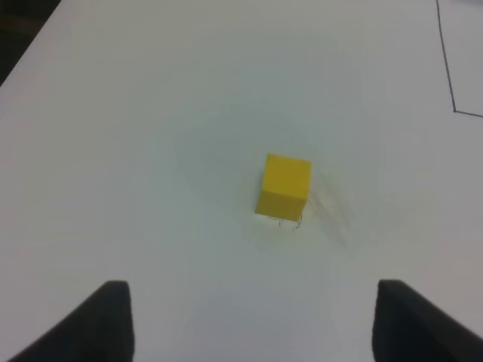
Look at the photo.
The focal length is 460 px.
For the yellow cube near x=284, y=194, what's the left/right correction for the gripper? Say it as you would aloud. three centimetres right
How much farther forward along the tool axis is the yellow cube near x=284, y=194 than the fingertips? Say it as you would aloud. twenty-three centimetres
